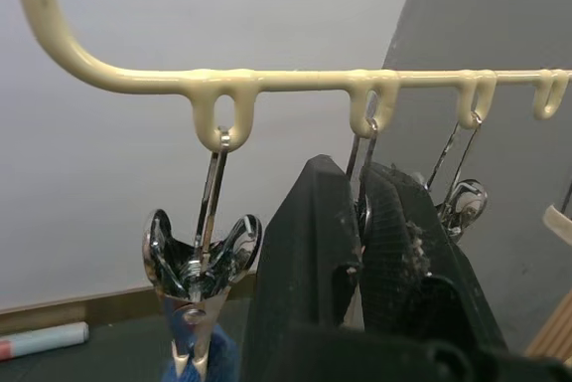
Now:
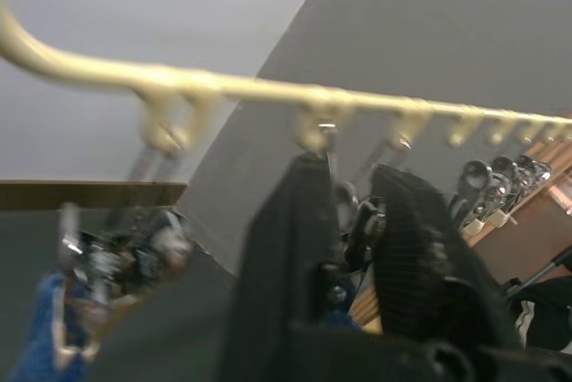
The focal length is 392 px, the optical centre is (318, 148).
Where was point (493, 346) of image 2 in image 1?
on the gripper
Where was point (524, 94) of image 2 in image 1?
out of view
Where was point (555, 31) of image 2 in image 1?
out of view
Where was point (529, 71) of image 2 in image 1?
out of view
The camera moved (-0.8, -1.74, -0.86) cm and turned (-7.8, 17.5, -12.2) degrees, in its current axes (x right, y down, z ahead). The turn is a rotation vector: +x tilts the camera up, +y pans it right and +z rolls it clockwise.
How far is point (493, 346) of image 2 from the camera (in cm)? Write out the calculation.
Same point in image 1: it moves with the camera, so can't triangulate
Estimated depth ≈ 6.0 cm
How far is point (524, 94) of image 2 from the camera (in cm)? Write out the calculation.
Same point in image 1: out of view, so can't triangulate
Estimated depth ≈ 76.7 cm
